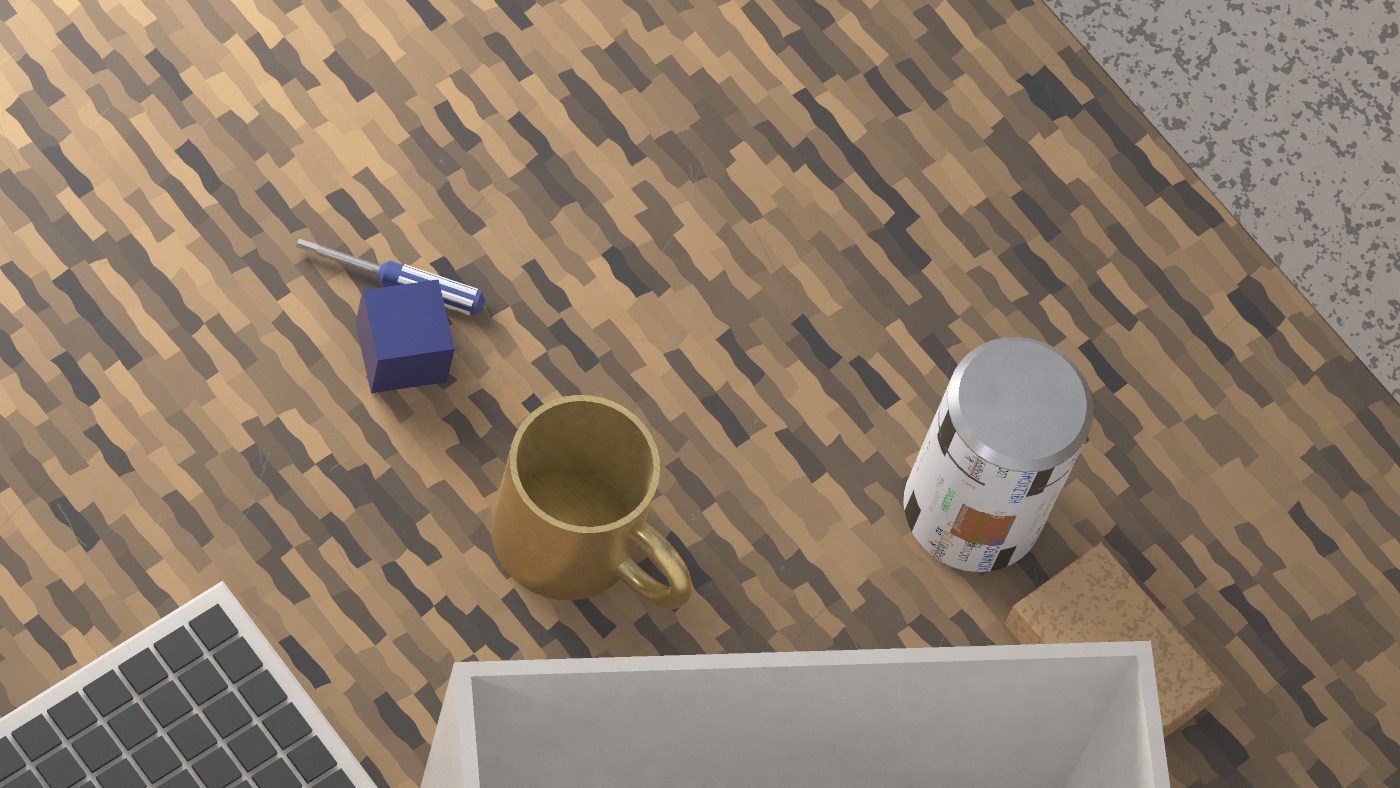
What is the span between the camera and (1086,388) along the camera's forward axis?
252.2 cm

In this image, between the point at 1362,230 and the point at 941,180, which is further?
the point at 1362,230

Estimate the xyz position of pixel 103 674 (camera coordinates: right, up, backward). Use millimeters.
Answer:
(-265, -125, -2512)

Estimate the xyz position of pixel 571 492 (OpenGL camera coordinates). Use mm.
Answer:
(-59, -45, -2593)

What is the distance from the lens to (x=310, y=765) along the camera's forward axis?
2.50 meters

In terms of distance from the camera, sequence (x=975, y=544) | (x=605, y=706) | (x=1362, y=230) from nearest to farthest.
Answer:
1. (x=605, y=706)
2. (x=975, y=544)
3. (x=1362, y=230)

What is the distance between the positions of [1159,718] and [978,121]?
41.2 centimetres

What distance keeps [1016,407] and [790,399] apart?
0.16 metres

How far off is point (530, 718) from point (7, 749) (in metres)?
0.24

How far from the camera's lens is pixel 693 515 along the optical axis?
2601mm

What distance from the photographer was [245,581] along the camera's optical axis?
255.5 cm

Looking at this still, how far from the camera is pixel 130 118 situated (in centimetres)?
264.6

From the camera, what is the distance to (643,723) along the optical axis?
7.989ft

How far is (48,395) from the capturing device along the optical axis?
2.58 m

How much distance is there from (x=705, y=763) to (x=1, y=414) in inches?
14.39

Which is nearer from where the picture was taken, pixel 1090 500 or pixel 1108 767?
pixel 1108 767

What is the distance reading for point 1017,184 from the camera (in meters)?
2.70

